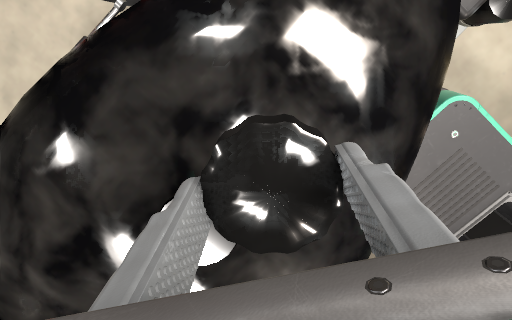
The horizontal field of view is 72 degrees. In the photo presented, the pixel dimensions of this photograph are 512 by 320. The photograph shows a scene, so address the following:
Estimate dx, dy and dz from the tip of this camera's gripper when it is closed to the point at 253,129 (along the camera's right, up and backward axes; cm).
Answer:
(-0.9, 2.5, 2.3)

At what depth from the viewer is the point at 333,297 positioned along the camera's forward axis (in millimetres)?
64

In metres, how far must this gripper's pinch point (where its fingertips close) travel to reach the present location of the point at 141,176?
0.107

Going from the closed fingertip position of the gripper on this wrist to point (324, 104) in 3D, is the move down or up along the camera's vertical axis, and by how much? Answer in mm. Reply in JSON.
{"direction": "up", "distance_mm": 52}

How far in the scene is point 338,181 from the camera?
0.550 ft

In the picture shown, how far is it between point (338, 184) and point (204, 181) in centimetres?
6.5

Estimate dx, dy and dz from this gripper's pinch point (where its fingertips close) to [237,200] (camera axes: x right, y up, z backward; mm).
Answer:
(-17, -8, 15)

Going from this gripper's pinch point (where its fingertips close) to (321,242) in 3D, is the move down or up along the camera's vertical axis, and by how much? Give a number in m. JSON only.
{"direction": "down", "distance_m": 0.053}

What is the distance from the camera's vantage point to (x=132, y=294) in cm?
10.1

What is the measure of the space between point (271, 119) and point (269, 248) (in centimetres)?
6.6

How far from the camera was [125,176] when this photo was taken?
246 millimetres

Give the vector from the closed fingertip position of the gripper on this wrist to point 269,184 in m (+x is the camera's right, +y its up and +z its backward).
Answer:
(-0.002, 0.000, 0.019)

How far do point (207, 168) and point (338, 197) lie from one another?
6.5 cm

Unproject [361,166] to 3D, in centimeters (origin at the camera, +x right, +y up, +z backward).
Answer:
(4.2, -0.3, -14.1)

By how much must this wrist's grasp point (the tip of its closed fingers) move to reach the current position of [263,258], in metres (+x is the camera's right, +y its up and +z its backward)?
(-0.003, -0.063, -0.080)

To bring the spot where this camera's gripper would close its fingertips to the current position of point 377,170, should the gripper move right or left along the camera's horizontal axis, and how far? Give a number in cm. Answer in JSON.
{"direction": "right", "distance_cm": 3.8}

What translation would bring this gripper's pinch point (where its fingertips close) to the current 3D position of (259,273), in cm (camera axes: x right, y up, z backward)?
(-0.6, -7.5, -8.3)

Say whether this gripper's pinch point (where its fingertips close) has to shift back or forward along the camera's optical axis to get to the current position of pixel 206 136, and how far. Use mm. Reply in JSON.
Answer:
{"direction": "forward", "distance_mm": 59}

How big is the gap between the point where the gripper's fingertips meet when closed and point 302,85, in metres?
0.097

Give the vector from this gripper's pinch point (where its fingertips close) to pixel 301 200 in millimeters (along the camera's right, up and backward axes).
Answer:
(13, -8, 17)
